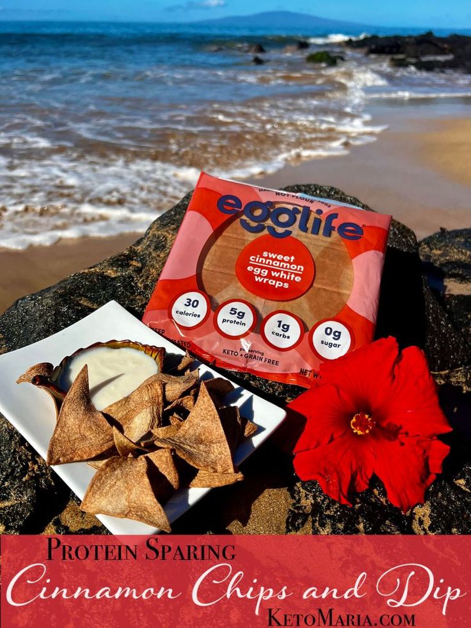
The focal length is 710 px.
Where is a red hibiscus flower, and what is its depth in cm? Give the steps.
Pixel: (373, 424)
Edges: (350, 504), (395, 340)
Apparent size = sqrt((395 - 350)^2 + (504 - 340)^2) = 170 px
True size ≈ 11.7 cm
Depth = focal length * true size / apparent size = 710 * 11.7 / 170 = 48.9 cm
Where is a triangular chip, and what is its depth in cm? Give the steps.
Pixel: (79, 427)
Edges: (74, 461), (86, 364)
Apparent size = sqrt((86 - 74)^2 + (461 - 364)^2) = 98 px
True size ≈ 6.7 cm
Depth = focal length * true size / apparent size = 710 * 6.7 / 98 = 48.5 cm
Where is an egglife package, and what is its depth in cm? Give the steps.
Pixel: (269, 280)
Edges: (156, 286), (381, 274)
Apparent size = sqrt((381 - 156)^2 + (286 - 274)^2) = 225 px
True size ≈ 19.4 cm
Depth = focal length * true size / apparent size = 710 * 19.4 / 225 = 61.2 cm
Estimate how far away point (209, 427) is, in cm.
48.0
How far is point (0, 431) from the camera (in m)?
0.545
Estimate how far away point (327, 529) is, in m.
0.503
